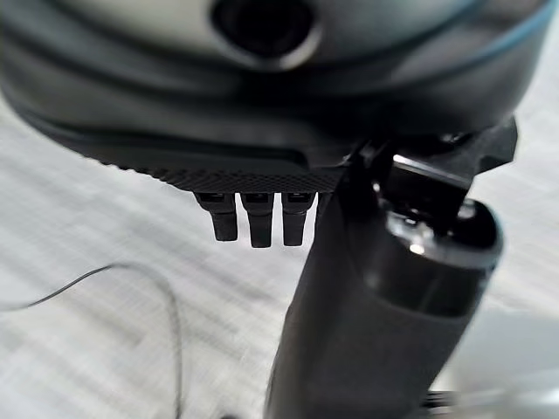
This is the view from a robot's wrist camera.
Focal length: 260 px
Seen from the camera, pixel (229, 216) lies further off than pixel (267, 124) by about 9.9 centimeters.
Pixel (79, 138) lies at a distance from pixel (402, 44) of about 7.2 centimeters.
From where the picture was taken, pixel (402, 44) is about 4.6 centimeters away.
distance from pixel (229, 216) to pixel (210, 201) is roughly 2.8 centimeters
